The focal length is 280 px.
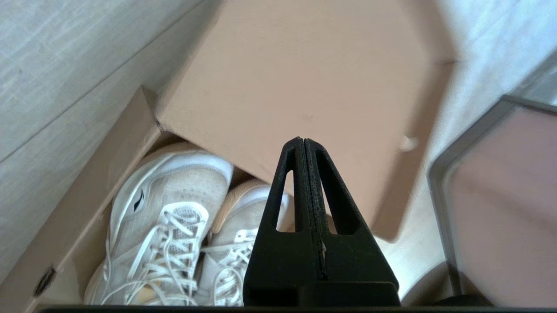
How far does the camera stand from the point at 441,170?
0.568m

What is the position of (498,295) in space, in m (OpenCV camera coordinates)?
(0.600, 0.368, 0.760)

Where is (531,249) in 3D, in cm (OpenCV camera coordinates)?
(46.3, 16.2, 50.8)

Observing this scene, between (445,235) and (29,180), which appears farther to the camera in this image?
(445,235)

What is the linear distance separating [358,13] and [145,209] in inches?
13.10

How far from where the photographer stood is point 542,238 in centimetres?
46.4

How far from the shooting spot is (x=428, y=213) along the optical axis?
2.315 ft

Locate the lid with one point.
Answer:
[305,74]

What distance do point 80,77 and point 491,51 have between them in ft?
2.124

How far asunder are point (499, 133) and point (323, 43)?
470 mm

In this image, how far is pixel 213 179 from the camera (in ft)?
1.091

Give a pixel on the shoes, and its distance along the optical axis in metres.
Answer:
[169, 199], 0.317 metres

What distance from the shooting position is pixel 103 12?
0.863 feet

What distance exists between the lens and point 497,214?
0.515 metres

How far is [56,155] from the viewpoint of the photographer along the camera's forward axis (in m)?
0.298

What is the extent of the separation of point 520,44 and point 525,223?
0.349 meters

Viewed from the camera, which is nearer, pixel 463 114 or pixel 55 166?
pixel 55 166

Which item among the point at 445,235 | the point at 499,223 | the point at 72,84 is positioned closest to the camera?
the point at 72,84

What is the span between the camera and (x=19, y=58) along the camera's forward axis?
25.0 cm
